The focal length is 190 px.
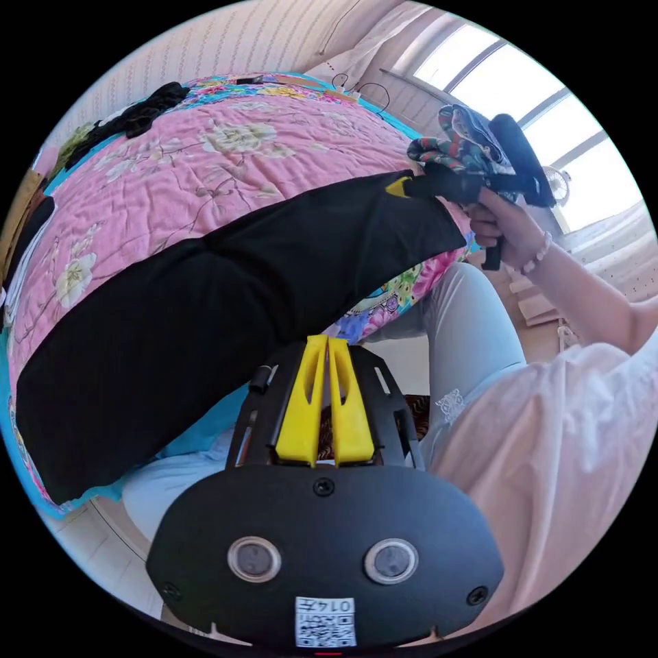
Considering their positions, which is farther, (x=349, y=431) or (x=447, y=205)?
(x=447, y=205)

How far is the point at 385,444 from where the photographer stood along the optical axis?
63mm

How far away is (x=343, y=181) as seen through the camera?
315mm

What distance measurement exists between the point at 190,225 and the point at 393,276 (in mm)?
344

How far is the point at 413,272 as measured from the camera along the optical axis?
37.7cm

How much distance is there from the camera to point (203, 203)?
8.72 inches

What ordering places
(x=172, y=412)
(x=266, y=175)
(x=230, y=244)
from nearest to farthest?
1. (x=172, y=412)
2. (x=230, y=244)
3. (x=266, y=175)

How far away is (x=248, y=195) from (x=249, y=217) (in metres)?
0.060

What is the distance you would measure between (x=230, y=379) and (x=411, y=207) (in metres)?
0.499

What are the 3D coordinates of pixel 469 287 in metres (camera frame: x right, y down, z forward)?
(0.323, -0.115, 0.380)

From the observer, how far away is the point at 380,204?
13.12 inches

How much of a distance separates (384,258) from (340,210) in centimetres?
11.6

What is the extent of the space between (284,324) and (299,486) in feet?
0.704

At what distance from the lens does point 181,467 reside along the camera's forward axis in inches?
7.64

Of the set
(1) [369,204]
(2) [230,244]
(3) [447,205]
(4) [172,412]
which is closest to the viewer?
(4) [172,412]

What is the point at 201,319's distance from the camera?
7.76 inches

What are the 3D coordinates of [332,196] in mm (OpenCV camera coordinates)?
(0, -252, 295)

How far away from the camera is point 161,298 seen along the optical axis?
17.8 cm

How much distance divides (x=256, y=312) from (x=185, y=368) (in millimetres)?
111

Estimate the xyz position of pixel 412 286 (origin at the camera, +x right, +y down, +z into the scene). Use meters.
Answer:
(0.182, -0.111, 0.405)

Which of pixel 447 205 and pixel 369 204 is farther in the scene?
pixel 447 205

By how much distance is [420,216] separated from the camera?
0.376 metres

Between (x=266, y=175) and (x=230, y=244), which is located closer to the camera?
(x=230, y=244)
